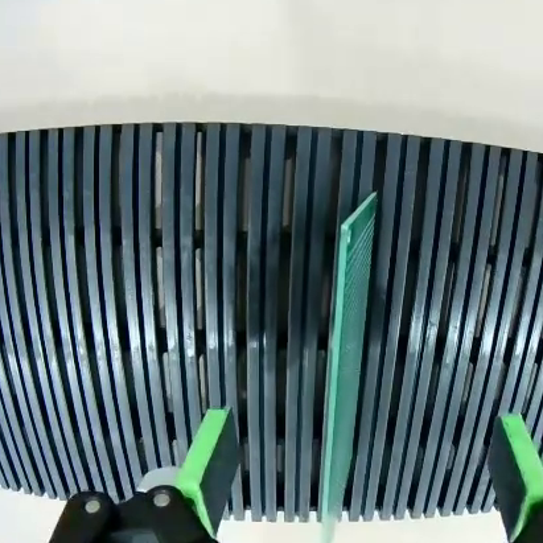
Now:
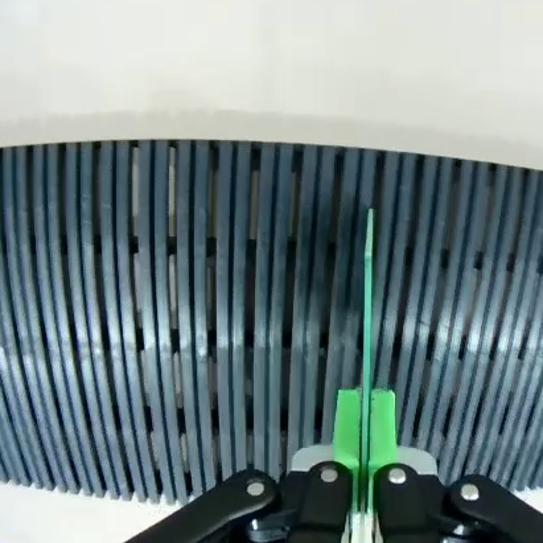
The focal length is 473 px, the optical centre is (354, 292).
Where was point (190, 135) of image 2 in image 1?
[176, 118]
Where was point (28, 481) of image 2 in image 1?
[17, 485]
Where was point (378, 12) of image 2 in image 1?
out of view
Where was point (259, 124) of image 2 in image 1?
[253, 108]
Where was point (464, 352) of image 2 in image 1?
[476, 355]
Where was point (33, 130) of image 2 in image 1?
[19, 118]
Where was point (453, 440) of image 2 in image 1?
[464, 452]
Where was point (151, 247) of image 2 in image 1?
[135, 239]
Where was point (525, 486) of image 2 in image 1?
hidden
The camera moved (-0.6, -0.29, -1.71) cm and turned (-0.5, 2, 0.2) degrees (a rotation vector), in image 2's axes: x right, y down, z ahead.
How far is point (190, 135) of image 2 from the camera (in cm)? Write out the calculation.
Same point in image 1: (176, 118)
Lens distortion: too large to triangulate
Estimated depth ≈ 18.4 cm
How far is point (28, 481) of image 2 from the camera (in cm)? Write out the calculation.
Same point in image 1: (17, 485)
Lens distortion: too large to triangulate
Estimated depth ≈ 20.2 cm
